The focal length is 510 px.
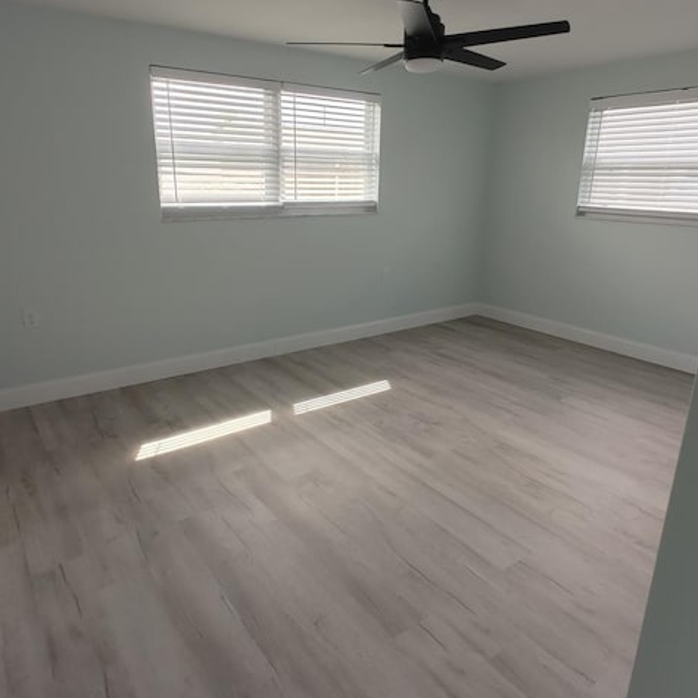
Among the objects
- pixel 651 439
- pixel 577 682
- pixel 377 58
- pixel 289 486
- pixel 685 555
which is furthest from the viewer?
pixel 377 58

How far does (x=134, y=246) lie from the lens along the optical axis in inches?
133

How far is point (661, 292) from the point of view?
161 inches

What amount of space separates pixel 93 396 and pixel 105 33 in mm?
2258

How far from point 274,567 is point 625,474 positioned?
1.82 meters

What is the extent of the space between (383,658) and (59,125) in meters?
3.19

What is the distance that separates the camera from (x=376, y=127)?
4234mm

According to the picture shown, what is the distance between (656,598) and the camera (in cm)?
85

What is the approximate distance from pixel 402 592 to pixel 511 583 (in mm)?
413

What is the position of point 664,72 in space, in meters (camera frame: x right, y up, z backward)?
(2.38, 2.08, -3.71)

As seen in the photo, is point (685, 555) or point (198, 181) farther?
point (198, 181)

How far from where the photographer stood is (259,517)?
7.46 ft

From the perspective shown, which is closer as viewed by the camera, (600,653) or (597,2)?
(600,653)

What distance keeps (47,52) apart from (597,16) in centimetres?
312

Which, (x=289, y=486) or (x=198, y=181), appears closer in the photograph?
(x=289, y=486)

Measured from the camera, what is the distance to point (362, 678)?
5.21 feet

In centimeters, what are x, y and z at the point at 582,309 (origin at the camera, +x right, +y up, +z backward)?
(214, 37, -466)

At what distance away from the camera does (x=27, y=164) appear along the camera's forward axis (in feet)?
9.51

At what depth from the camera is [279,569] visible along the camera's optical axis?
78.5 inches

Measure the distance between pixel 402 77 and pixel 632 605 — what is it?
4016 millimetres

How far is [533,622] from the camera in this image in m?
1.79

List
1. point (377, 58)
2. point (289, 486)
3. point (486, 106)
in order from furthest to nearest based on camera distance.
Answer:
point (486, 106) → point (377, 58) → point (289, 486)

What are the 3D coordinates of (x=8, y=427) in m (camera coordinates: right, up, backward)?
(-1.97, -0.45, -2.98)
